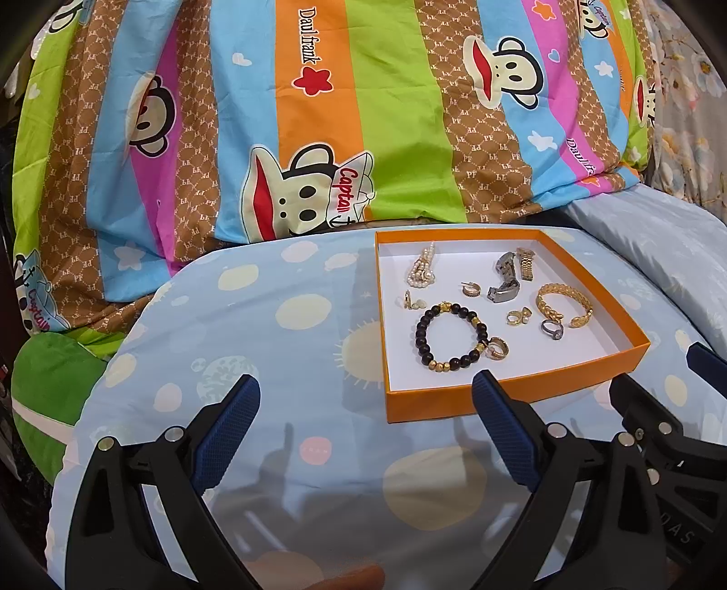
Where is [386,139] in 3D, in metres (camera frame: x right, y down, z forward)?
(0.037, -0.244, 0.389)

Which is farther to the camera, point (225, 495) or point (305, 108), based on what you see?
point (305, 108)

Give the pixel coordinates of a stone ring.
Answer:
(551, 328)

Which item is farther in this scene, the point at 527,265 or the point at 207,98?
the point at 207,98

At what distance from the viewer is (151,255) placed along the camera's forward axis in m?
0.415

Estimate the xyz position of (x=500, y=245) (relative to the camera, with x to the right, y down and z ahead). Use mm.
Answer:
(162, -58, 299)

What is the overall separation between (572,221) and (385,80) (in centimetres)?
41.3

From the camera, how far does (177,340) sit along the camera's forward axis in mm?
220

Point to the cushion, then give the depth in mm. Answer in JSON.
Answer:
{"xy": [272, 317], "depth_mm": 239}

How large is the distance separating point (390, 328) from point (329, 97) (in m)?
0.392

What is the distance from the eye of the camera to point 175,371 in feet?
0.623

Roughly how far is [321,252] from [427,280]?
0.137m

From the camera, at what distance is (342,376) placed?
0.184 m

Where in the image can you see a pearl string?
(422, 269)

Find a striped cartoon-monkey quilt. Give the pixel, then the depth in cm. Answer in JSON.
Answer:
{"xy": [317, 113], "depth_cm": 37.2}

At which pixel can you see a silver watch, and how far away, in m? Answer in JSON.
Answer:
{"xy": [506, 292], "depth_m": 0.226}

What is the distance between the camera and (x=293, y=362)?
0.196 meters

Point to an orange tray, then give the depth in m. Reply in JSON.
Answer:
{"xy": [553, 383], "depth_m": 0.133}

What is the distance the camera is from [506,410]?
7.7 centimetres

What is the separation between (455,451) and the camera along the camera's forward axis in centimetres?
13.1

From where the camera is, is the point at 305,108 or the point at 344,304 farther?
the point at 305,108

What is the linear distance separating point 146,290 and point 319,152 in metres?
0.384

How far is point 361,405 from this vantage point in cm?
16.4
